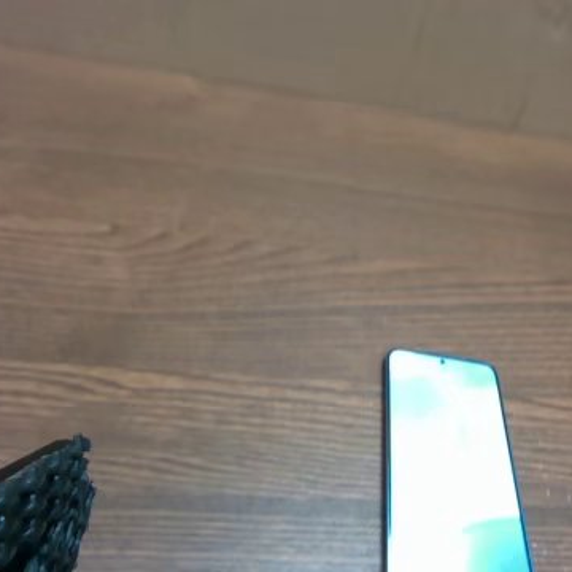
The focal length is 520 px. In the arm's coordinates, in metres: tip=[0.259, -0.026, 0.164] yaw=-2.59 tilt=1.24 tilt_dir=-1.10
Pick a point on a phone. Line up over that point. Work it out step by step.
Phone: pixel (453, 509)
Spot straight below the gripper: below the image
Gap right in the image ≈ 0.102 m
Gap up in the image ≈ 0.064 m
Image right, in the arm's axes = (cos(yaw), sin(yaw)) = (cos(-2.59), sin(-2.59)) = (-0.852, -0.524)
Image up, in the arm's axes = (-sin(yaw), cos(yaw)) = (0.524, -0.852)
Move = gap right × image right + gap up × image up = 0.102 × (-0.852, -0.524) + 0.064 × (0.524, -0.852) = (-0.053, -0.108) m
Goal = tip + move = (0.259, -0.026) + (-0.053, -0.108) = (0.206, -0.134) m
Distance to move = √((-0.053)² + (-0.108)²) = 0.120 m
Lined up already (within 0.02 m)? 0.120 ≥ 0.02, so no
